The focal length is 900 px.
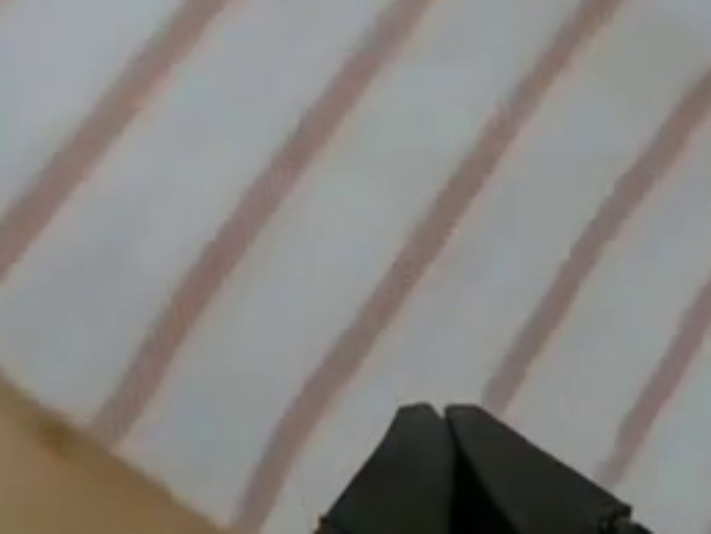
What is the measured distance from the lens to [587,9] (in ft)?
0.681

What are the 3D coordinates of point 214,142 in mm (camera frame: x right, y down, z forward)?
(-28, -24, 179)

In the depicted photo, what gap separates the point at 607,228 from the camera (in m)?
0.204

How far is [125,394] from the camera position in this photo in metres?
0.169

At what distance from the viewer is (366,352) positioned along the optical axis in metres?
0.183

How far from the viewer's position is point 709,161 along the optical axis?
8.43 inches

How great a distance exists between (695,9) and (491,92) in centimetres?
6.1

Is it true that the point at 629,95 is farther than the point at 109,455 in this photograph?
Yes

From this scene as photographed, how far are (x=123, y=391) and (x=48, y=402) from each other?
14 millimetres

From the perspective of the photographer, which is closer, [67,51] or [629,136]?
[67,51]

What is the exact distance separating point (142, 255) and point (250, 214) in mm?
23

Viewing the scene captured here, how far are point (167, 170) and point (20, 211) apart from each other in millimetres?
28

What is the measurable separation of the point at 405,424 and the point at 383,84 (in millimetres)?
107

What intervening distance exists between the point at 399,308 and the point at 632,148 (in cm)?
6.9

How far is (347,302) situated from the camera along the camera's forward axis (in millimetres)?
183

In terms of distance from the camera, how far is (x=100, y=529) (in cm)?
16.5

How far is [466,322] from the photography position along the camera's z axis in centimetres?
19.1

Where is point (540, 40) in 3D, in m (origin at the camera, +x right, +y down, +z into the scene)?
(0.041, -0.051, 0.203)

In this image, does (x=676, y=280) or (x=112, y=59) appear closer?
(x=112, y=59)

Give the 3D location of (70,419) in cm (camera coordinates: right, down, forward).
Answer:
(-5.3, 2.8, 16.5)

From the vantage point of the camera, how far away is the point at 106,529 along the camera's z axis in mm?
165
